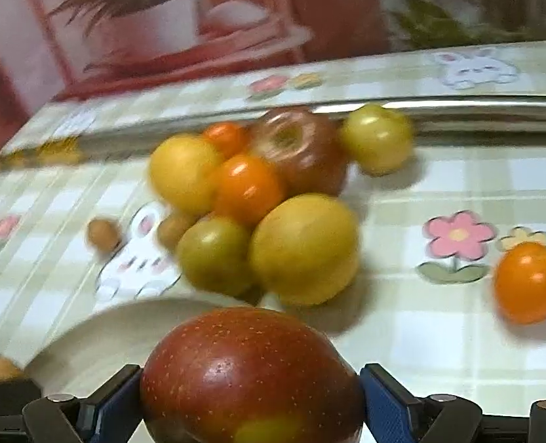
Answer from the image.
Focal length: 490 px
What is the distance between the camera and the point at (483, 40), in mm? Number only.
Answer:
612
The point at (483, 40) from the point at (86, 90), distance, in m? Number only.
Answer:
0.646
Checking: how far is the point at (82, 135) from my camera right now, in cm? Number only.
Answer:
46.7
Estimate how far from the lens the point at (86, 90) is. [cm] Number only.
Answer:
79.7
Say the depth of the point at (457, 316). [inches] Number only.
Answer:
9.1
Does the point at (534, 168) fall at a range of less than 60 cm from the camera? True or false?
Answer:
True.
